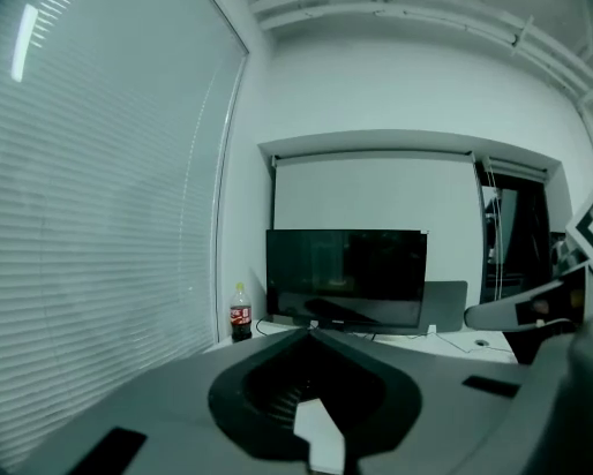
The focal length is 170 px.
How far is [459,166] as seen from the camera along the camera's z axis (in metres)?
0.756

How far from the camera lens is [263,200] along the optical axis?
3.630 feet

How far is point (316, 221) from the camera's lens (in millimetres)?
1012

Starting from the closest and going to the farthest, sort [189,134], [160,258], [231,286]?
1. [160,258]
2. [189,134]
3. [231,286]

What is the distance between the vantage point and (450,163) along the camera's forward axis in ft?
2.546

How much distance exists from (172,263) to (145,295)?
0.140 metres

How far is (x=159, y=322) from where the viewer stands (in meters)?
0.450

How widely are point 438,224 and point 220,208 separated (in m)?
1.114

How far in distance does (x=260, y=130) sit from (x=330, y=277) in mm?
990

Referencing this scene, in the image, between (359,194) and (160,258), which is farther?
(359,194)

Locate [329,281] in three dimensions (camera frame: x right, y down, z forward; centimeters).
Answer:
(12.4, 16.9, 63.9)

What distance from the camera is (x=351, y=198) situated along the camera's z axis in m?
0.956

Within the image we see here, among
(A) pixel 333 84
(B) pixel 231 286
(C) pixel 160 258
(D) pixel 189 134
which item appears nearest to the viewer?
(C) pixel 160 258

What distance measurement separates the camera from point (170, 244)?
522mm

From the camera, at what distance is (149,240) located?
0.449m

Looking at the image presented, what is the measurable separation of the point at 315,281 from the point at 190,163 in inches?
26.46

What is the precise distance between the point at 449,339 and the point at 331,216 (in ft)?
2.774

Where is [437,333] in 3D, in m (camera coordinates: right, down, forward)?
(0.620, 0.426, 0.574)

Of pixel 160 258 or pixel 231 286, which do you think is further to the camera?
pixel 231 286

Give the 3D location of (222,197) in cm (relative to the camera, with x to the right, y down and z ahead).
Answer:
(-33.6, -18.0, 74.9)

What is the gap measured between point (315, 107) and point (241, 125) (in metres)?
0.452

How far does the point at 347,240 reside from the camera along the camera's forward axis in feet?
2.019

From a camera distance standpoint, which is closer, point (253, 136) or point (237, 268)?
point (237, 268)
